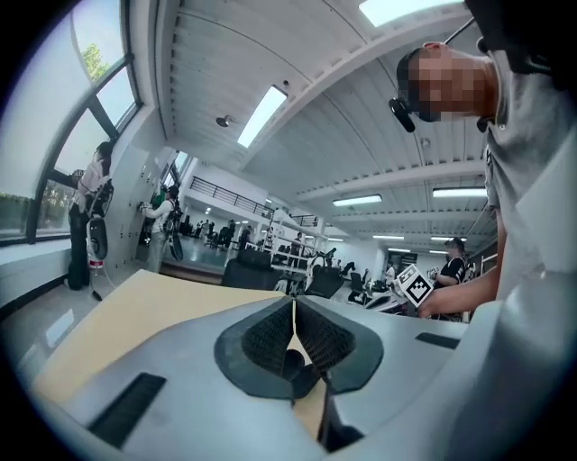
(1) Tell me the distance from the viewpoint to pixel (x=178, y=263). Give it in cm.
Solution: 227 centimeters.
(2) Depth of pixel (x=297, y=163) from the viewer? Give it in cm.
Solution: 271 centimeters.
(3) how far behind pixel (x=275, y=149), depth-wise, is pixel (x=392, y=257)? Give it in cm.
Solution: 196 centimeters.
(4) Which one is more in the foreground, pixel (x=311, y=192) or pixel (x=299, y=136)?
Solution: Pixel (x=299, y=136).
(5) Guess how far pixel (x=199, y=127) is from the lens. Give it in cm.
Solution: 197 centimeters.
